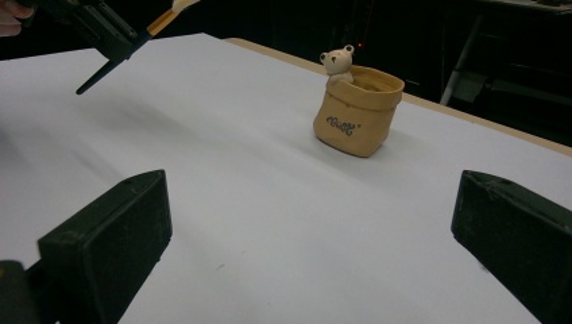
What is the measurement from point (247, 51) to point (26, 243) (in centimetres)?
49.5

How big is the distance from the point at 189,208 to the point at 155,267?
57 millimetres

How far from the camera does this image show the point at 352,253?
0.22 meters

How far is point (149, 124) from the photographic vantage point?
1.123 ft

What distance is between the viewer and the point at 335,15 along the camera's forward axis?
1.69 meters

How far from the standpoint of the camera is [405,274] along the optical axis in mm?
207

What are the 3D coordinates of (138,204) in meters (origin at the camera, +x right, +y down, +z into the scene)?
(-0.035, 0.010, 0.069)

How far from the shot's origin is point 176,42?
615 mm

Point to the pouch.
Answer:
[358, 114]

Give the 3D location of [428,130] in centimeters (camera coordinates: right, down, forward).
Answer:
(18.7, -4.1, 38.3)

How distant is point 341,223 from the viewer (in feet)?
0.79

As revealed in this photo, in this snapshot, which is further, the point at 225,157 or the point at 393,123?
the point at 393,123

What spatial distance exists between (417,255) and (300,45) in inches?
64.12

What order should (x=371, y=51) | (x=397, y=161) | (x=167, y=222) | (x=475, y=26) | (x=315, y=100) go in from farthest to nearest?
1. (x=371, y=51)
2. (x=475, y=26)
3. (x=315, y=100)
4. (x=397, y=161)
5. (x=167, y=222)

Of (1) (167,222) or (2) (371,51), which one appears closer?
(1) (167,222)

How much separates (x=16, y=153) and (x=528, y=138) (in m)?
0.64

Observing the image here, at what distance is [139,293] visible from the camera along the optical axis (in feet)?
0.59

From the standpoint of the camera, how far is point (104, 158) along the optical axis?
28.5 cm
